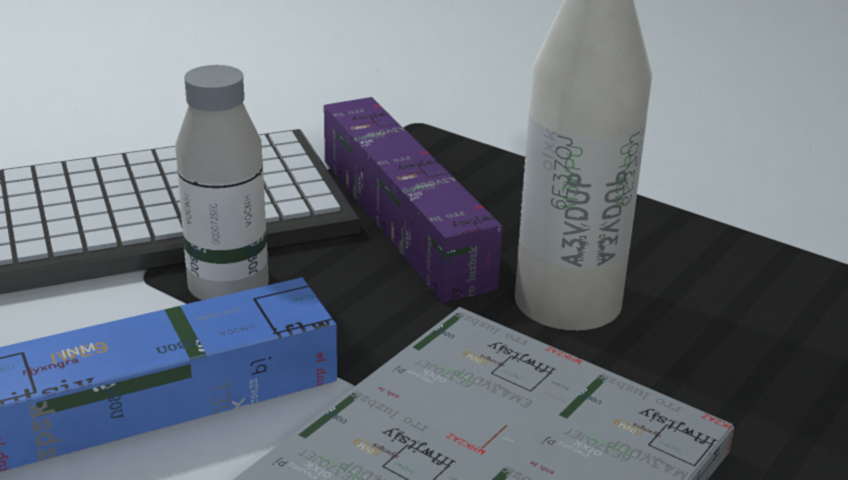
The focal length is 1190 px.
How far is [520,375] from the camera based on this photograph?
0.578 metres

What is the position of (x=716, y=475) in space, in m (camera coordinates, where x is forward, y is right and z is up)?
(0.544, 0.134, -0.108)

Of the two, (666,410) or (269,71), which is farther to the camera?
(269,71)

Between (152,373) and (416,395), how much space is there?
0.123m

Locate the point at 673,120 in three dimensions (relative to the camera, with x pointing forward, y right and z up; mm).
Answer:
(880, 185, 89)

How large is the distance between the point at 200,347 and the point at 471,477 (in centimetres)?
14.3

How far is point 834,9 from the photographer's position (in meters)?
1.099

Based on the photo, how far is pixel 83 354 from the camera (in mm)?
551

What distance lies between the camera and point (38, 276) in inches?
25.91

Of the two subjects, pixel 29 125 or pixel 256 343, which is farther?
pixel 29 125

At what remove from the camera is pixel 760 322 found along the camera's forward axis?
65.2cm

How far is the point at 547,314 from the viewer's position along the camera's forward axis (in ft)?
2.102

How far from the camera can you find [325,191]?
73.4cm

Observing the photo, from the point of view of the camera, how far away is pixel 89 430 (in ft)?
1.786

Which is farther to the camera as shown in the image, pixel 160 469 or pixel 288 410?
pixel 288 410

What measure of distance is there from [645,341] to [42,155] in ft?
1.410

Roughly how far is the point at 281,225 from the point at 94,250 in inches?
4.24

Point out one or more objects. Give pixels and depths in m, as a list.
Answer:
- bottle (221, 186): 0.617 m
